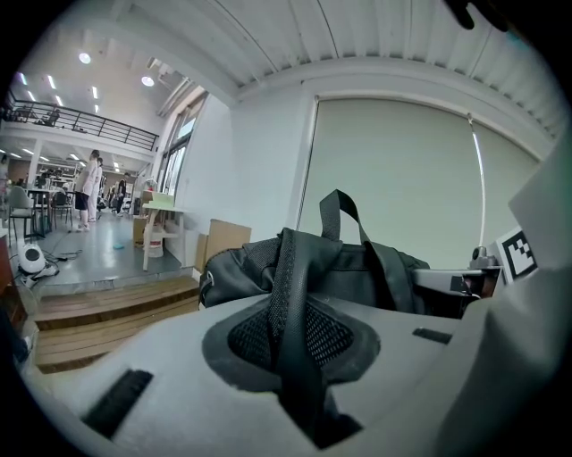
1. How far into the scene is the spot at [214, 200], counting from the camera? Answer in a sentence.
The picture puts the spot at [214, 200] at a depth of 1.5 m.
2. I'd like to know which is nearer the camera: the spot at [390, 168] or the spot at [181, 133]. Answer in a sentence.
Of the spot at [390, 168] and the spot at [181, 133], the camera is closer to the spot at [390, 168].
3. Along the viewing direction, how far away is the spot at [240, 155]? Answer in a sentence.
The range from the camera to the spot at [240, 155] is 1.4 m.
4. Depth difference? the spot at [181, 216] vs. the spot at [351, 168]. Answer in a sentence.
The distance from the camera to the spot at [181, 216] minus the distance to the spot at [351, 168] comes out to 0.4 m.
5. Tell me how far into the scene the spot at [166, 283] sits, measured from the camera. Answer in a sentence.
The distance from the camera to the spot at [166, 283] comes out to 1.2 m.
6. Could you tell me how far apart the spot at [166, 283] and the spot at [181, 216] really are? Answer in a sentence.
Between the spot at [166, 283] and the spot at [181, 216], the distance is 0.8 m.
